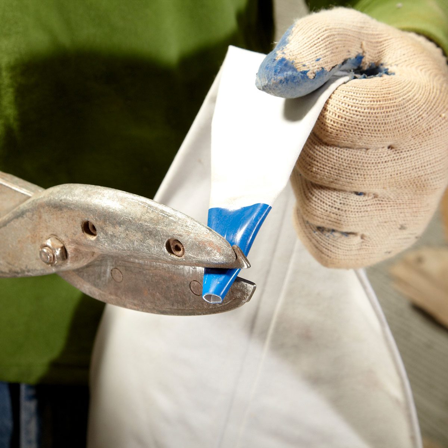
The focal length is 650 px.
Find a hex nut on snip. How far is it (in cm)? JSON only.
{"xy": [53, 251], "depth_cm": 29.2}
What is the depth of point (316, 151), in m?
0.319
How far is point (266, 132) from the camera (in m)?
0.305
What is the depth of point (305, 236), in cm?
37.1
